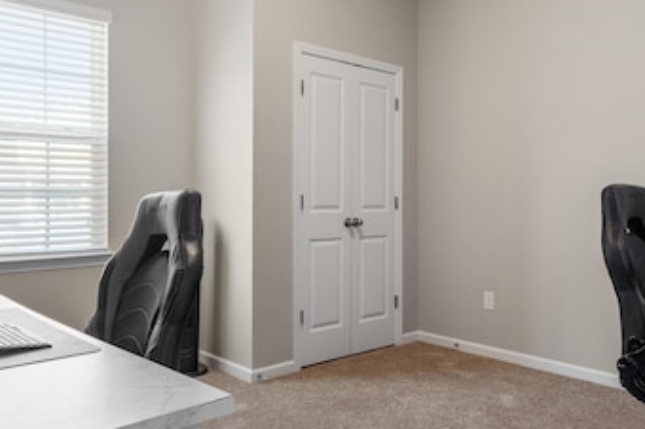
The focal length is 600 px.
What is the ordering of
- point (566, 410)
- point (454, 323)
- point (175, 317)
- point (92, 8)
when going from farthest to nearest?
point (454, 323) → point (92, 8) → point (566, 410) → point (175, 317)

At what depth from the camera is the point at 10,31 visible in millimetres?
3462

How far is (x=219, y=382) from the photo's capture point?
3.66 m

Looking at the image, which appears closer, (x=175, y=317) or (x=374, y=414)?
(x=175, y=317)

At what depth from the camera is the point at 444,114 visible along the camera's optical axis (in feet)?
14.5

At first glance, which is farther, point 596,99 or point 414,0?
point 414,0

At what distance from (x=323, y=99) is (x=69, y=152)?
1622 millimetres

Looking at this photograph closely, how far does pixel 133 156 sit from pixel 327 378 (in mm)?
1888

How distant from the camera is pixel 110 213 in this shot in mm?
3847

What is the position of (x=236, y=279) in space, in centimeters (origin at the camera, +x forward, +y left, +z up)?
(381, 54, -41)

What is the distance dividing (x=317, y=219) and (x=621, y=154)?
1941 mm

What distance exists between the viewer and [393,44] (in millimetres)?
4440

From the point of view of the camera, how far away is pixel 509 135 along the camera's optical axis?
402cm

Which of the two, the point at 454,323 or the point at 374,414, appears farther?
the point at 454,323

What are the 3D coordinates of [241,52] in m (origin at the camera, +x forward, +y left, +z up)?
(3.77, 0.50, 1.02)

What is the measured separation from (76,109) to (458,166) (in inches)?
102

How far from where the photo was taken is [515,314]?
3986mm

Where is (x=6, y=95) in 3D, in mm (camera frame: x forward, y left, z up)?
(3464, 1773, 670)

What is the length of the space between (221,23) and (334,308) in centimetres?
205

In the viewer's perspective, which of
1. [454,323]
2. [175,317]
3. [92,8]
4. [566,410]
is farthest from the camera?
[454,323]

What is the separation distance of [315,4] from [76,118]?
167 centimetres

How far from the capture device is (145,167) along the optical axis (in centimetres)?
399

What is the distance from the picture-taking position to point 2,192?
3467 mm
